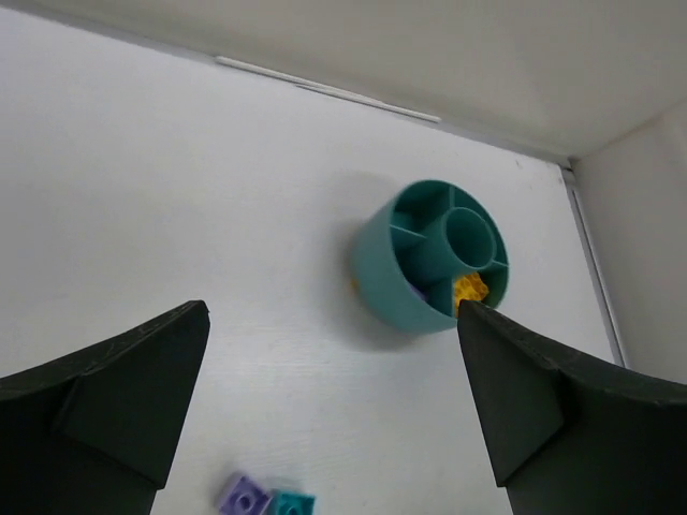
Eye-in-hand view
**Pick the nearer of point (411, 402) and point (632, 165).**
point (411, 402)

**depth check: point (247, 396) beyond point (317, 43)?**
no

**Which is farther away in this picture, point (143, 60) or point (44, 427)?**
point (143, 60)

